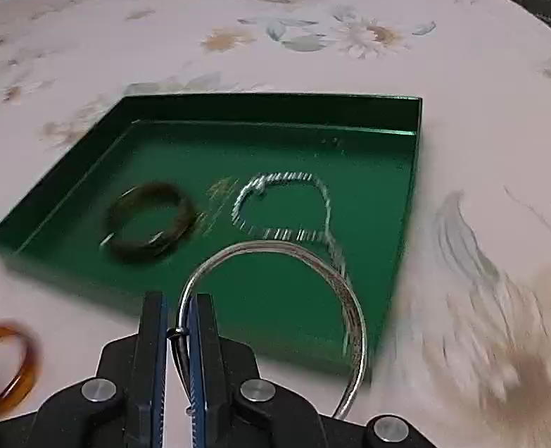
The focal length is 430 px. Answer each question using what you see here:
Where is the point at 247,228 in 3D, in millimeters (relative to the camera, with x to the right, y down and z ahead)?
(-20, 3, 304)

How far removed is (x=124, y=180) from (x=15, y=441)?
0.332 meters

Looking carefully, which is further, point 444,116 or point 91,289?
point 444,116

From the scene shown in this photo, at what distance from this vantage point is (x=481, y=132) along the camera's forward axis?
0.325 m

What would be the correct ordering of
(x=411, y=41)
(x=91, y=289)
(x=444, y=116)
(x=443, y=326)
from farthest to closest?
(x=411, y=41), (x=444, y=116), (x=91, y=289), (x=443, y=326)

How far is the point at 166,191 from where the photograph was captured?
0.336m

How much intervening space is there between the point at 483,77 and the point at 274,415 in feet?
1.357

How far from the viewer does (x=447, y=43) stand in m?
0.452

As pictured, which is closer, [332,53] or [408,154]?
[408,154]

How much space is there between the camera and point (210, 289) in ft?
0.895

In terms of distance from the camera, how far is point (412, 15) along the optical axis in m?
0.526

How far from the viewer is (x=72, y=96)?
52.5 centimetres

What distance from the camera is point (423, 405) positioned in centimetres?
19.5

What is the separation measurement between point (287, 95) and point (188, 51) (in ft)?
0.860

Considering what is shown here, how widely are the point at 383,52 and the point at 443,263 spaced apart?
0.302 m

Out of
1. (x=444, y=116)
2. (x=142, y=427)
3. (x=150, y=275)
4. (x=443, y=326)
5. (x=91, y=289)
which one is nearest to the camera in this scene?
(x=142, y=427)

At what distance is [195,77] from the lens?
48.5 centimetres

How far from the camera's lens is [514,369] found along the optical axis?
19.4cm

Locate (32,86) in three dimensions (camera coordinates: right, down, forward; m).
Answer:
(-0.384, -0.222, 0.594)

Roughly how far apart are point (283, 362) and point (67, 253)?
0.196m

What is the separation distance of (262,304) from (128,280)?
0.321ft

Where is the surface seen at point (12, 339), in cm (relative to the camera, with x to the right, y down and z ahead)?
(-18.1, 8.7, 25.9)

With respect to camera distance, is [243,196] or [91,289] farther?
[243,196]
